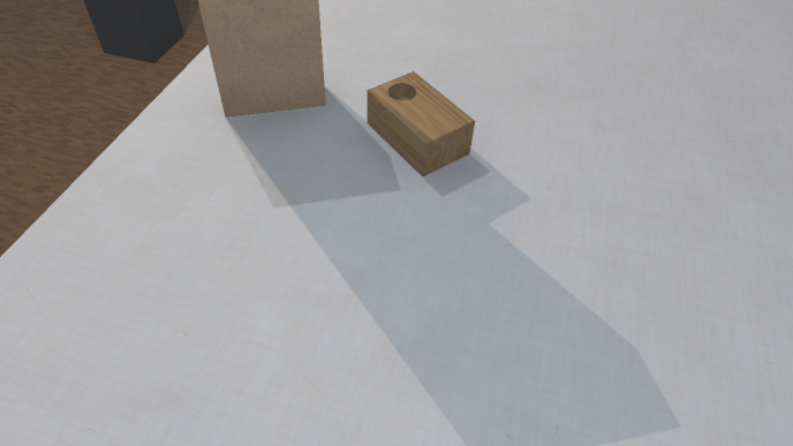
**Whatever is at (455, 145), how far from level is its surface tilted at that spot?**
~90°

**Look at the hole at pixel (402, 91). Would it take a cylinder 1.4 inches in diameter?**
Nope

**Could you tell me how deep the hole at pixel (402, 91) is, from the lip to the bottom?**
~0.4 inches

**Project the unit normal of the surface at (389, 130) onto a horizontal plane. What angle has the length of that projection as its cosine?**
~0°

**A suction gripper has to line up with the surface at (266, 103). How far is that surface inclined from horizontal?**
~90°

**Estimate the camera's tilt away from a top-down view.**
~40°

